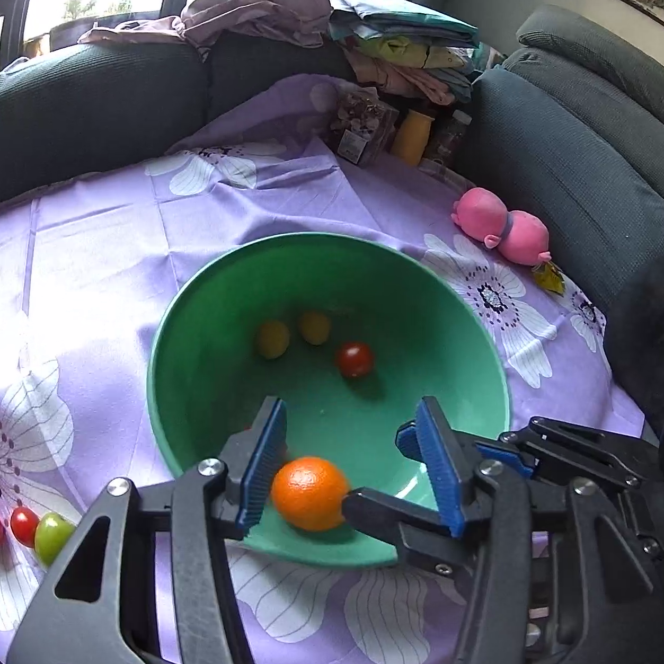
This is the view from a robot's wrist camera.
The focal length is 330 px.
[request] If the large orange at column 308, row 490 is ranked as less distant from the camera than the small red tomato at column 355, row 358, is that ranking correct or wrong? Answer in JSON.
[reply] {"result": "correct"}
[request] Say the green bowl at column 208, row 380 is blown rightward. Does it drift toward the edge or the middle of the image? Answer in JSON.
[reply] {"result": "the middle"}
